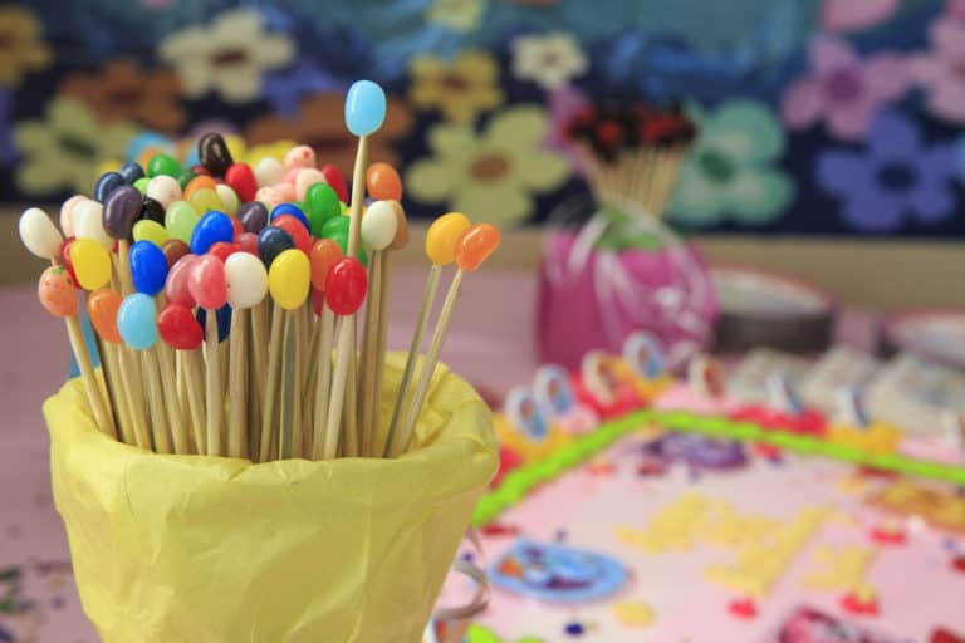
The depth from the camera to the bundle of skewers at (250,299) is 476mm.
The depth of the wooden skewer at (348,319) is 504mm.
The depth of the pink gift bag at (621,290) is 1082mm.
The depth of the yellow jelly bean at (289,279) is 475mm.
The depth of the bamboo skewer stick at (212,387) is 496mm.
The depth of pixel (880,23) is 1528mm.
